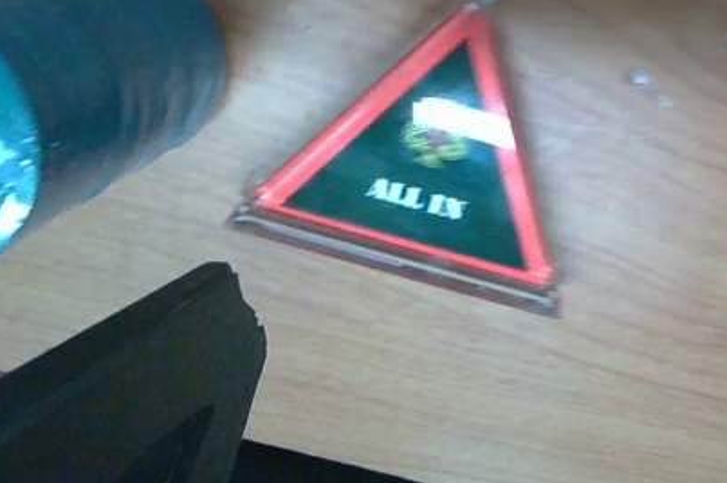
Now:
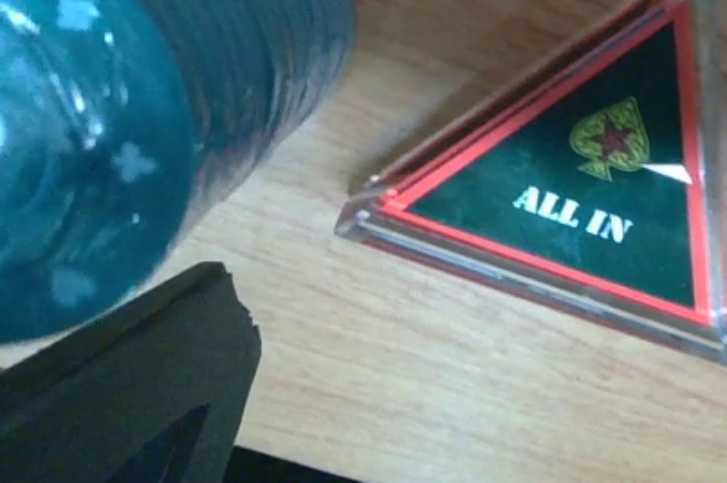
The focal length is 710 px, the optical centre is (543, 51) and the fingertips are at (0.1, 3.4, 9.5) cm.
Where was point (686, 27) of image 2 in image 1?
[481, 41]
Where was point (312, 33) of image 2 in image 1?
[170, 65]
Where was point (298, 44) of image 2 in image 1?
[153, 74]
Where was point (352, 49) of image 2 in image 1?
[225, 78]
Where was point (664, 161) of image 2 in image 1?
[483, 150]
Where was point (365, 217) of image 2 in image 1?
[249, 212]
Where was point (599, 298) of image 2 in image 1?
[447, 267]
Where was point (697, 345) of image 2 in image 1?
[537, 303]
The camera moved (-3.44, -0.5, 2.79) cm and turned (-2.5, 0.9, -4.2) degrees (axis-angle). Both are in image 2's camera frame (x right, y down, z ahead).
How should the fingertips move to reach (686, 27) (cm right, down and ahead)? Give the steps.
In image 1: (481, 41)
Lens distortion: small
With the camera's turn undone = (481, 41) rotated by (2.5, -0.9, 4.2) degrees = (472, 5)
Shift in x = 472 − 686 = -214 px
Pixels from centre = 472 − 543 = -71 px
Depth = (focal length × move right − pixels from centre × move ahead) / shift = (710 × (-3.44) − (-71) × 2.79) / (-214) = (-2442.4 − (-198.09)) / (-214) = -2244.31 / (-214) = 10.5 cm
Right of the camera = (x − centre x) × depth / focal length = (686 − 543) × 10.5 / 710 = 2.1 cm
Down from the camera = (y − centre y) × depth / focal length = (27 − 51) × 10.5 / 710 = -0.4 cm
From the fingertips = (right, down, depth) − fingertips = (2.1, -0.4, 10.5) − (0.1, 3.4, 9.5) = (2.0, -3.8, 1.0) cm
Would the fingertips close on that exact spot? no
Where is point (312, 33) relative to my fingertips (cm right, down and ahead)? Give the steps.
In image 1: (170, 65)
Lens distortion: small
With the camera's turn undone = (170, 65) rotated by (2.5, -0.9, 4.2) degrees = (156, 6)
Shift in x = 156 − 312 = -156 px
Pixels from centre = 156 − 543 = -387 px
Depth = (focal length × move right − pixels from centre × move ahead) / shift = (710 × (-3.44) − (-387) × 2.79) / (-156) = (-2442.4 − (-1079.73)) / (-156) = -1362.67 / (-156) = 8.7 cm
Right of the camera = (x − centre x) × depth / focal length = (312 − 543) × 8.7 / 710 = -2.8 cm
Down from the camera = (y − centre y) × depth / focal length = (33 − 51) × 8.7 / 710 = -0.2 cm
From the fingertips = (right, down, depth) − fingertips = (-2.8, -0.2, 8.7) − (0.1, 3.4, 9.5) = (-2.9, -3.6, -0.8) cm
Would the fingertips close on that exact spot? no
